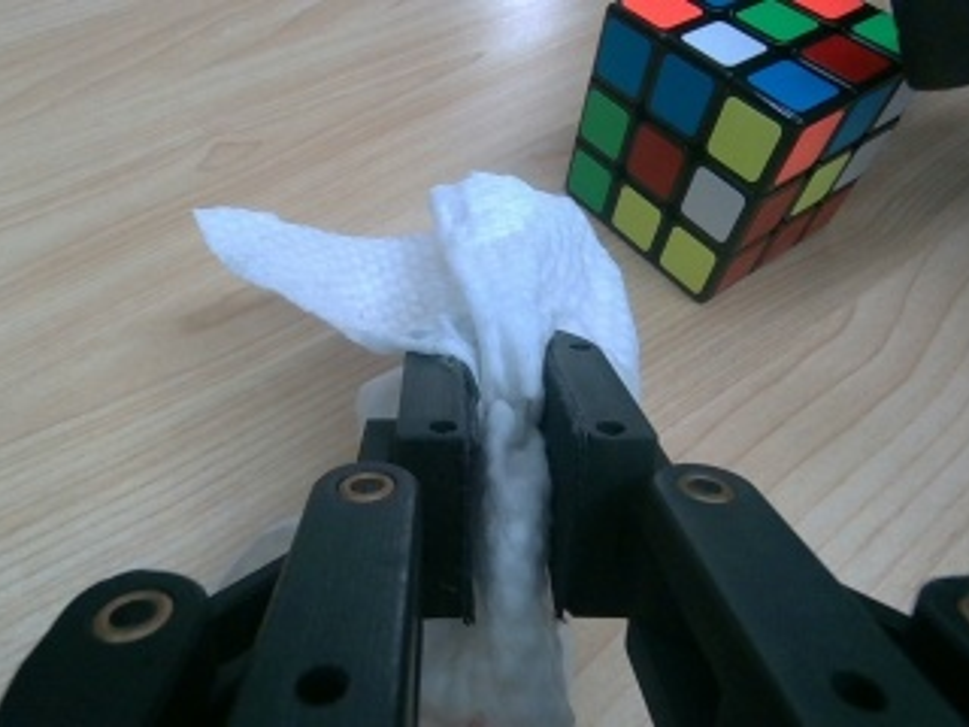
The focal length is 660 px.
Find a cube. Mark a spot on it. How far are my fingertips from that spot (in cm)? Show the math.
Where the fingertips would meet: at (492, 407), depth ≈ 11.4 cm
Cube: at (746, 98), depth ≈ 13.5 cm
Ahead = object depth - fingertip depth = 13.5 - 11.4 = 2.1 cm
Right of the fingertips ≈ 5.4 cm
Down from the fingertips ≈ -6.2 cm
Straight-line distance = √(ahead² + right² + down²) = √(2.1² + 5.4² + (-6.2)²) = 8.5 cm
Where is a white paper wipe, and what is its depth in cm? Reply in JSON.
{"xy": [464, 292], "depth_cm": 10.0}
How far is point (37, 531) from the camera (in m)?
0.14
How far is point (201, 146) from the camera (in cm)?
20.8
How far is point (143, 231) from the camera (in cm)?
18.6
